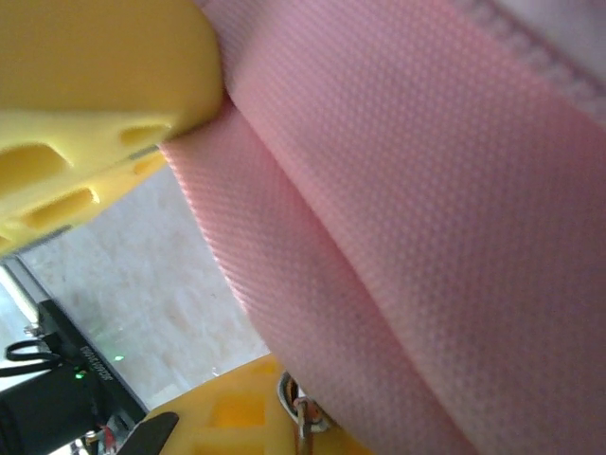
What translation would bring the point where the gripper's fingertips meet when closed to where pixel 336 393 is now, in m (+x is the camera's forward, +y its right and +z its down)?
(-0.040, 0.004, -0.012)

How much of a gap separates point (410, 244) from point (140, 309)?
26.0 centimetres

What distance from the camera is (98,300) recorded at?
0.303 m

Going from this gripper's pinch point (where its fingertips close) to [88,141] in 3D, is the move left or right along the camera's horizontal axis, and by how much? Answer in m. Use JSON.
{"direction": "left", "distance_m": 0.026}

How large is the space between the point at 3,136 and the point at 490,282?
5.5 cm

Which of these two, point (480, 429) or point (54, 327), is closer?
point (480, 429)

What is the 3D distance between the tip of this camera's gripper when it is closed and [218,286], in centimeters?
12.9

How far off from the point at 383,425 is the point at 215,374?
0.658 feet

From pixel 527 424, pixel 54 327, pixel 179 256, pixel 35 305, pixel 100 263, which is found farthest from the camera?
pixel 35 305

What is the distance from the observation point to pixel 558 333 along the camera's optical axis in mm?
45

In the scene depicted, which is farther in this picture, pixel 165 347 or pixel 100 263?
pixel 100 263

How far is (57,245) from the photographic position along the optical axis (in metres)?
0.332

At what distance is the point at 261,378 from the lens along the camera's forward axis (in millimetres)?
76

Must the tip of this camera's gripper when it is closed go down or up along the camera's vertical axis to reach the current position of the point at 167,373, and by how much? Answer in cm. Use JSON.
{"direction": "down", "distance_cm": 6.5}

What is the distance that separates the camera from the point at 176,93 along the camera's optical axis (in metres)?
0.048

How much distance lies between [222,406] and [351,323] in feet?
0.108

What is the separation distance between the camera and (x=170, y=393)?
0.865 feet

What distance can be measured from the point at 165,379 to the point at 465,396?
263 mm

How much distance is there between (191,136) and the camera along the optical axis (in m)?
0.059

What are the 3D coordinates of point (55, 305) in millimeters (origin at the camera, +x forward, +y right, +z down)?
(355, -238, 71)

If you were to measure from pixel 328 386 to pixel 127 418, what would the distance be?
309 millimetres

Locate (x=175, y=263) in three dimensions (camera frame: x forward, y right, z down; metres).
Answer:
(0.232, -0.080, 0.020)

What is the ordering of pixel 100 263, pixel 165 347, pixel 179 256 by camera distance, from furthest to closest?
pixel 100 263 > pixel 165 347 > pixel 179 256

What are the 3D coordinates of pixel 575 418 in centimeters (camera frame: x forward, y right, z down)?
(4.3, 3.2, 2.2)

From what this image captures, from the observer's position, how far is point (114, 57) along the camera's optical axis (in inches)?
1.58

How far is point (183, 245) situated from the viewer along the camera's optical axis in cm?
22.4

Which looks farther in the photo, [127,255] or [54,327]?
[54,327]
